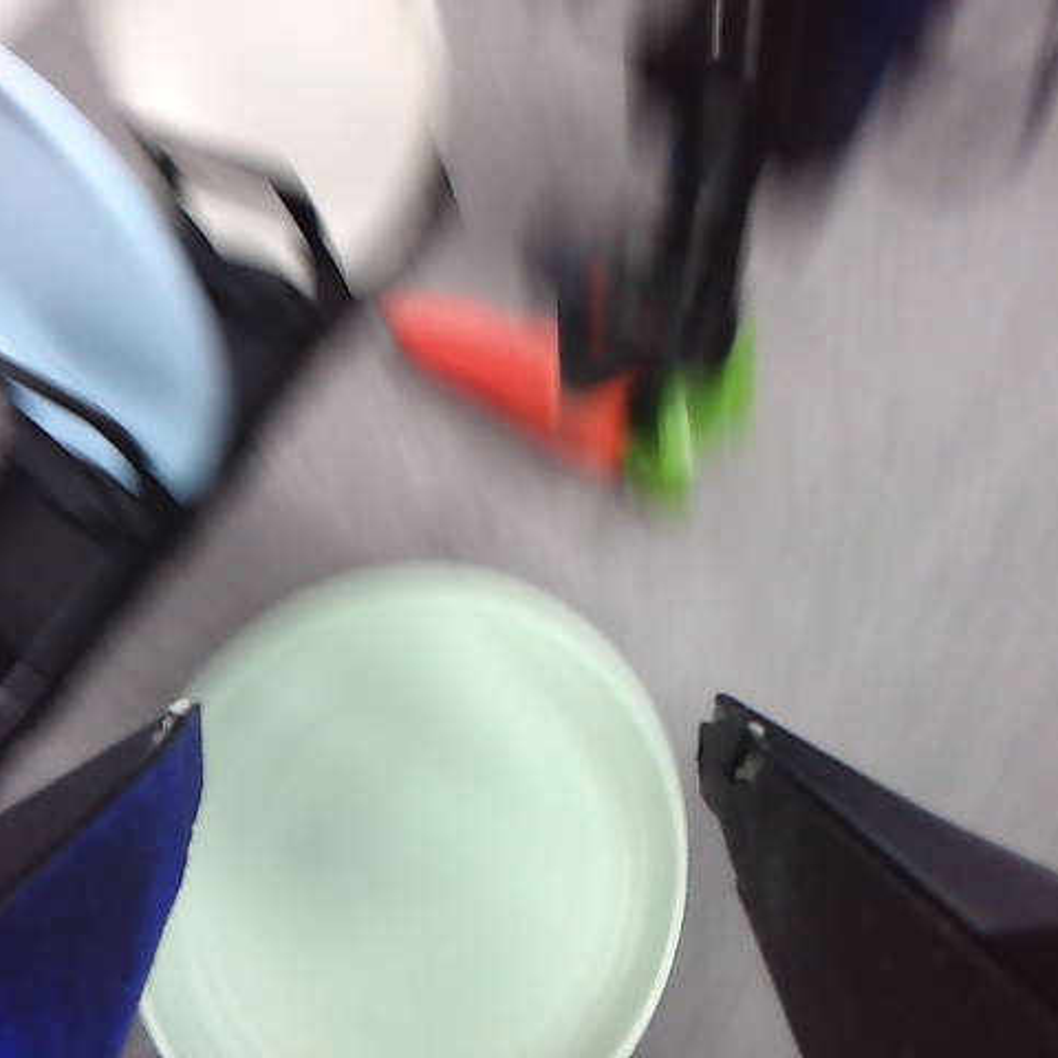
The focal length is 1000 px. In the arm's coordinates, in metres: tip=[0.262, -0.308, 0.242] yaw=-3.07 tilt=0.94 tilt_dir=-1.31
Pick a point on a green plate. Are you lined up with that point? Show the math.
Green plate: pixel (441, 849)
Spot straight below the gripper: (642, 978)
Gap right in the picture ~ -0.068 m
Gap up in the picture ~ 0.047 m
Picture right, in the arm's axes = (cos(yaw), sin(yaw)) = (cos(-3.07), sin(-3.07)) = (-0.997, -0.072)
Picture up, in the arm's axes = (-sin(yaw), cos(yaw)) = (0.072, -0.997)
Move = gap right * picture right + gap up * picture up = -0.068 * (-0.997, -0.072) + 0.047 * (0.072, -0.997) = (0.071, -0.042) m
Target = tip + move = (0.262, -0.308) + (0.071, -0.042) = (0.333, -0.350) m
Length of the move = sqrt(0.071**2 + (-0.042)**2) = 0.082 m
Lined up (within 0.02 m)? 0.082 >= 0.02, so no
